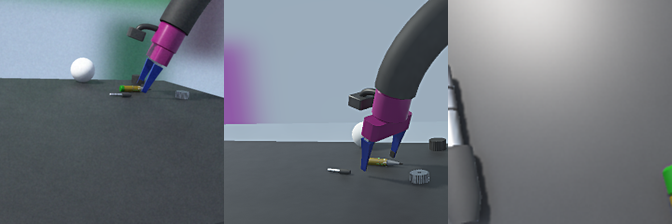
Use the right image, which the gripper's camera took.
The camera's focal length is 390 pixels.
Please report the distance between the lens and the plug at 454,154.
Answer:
12.7 centimeters
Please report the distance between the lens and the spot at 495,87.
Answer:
14.3 centimeters
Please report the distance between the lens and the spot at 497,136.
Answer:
13.8 centimeters
